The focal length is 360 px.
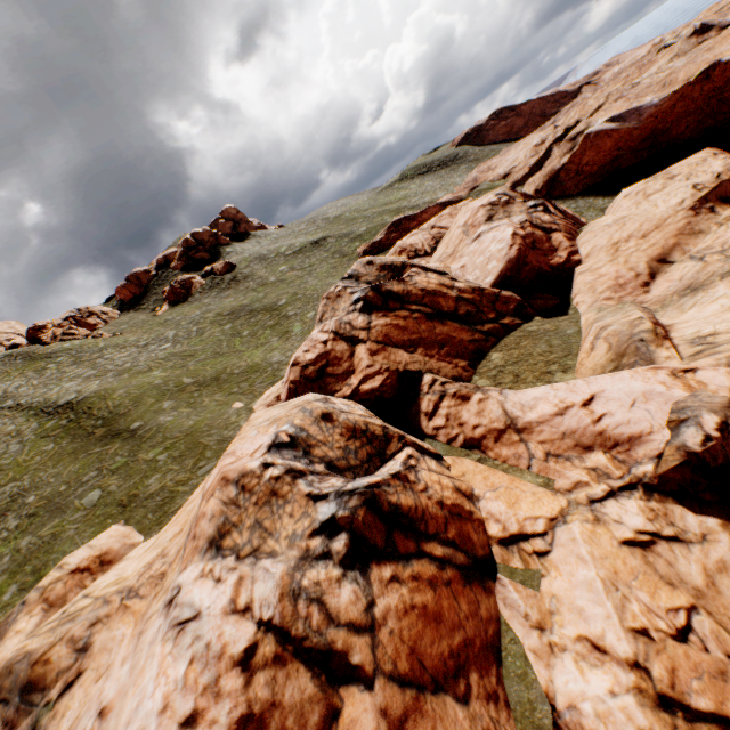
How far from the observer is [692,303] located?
18391mm

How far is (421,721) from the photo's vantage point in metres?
8.12

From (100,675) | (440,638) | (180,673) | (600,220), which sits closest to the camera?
(180,673)

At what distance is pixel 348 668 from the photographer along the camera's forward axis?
27.7 feet

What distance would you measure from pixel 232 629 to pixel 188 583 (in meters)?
2.34

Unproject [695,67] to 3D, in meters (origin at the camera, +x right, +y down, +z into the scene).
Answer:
(34.63, -31.16, 38.28)

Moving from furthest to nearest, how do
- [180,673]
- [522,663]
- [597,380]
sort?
[597,380], [522,663], [180,673]

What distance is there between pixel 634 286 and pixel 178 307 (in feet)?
189

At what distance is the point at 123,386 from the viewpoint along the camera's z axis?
111ft

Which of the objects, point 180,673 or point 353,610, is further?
point 353,610

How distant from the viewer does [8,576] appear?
19938 mm

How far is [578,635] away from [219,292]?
57.1 meters

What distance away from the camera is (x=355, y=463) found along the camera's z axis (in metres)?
14.1

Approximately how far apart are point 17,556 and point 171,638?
2009 cm

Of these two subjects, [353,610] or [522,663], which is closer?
[353,610]

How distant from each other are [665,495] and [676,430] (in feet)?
7.36

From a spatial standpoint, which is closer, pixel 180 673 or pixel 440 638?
pixel 180 673

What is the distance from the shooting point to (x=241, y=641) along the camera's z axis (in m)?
8.61

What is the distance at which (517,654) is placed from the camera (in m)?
10.7

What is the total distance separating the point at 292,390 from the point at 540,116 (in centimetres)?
8460

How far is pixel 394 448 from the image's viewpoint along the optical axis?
15070 millimetres

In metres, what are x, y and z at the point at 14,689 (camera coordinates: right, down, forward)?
(-11.58, 10.72, 12.05)

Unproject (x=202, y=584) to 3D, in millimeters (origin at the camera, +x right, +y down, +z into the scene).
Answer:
(-4460, 6025, 10016)
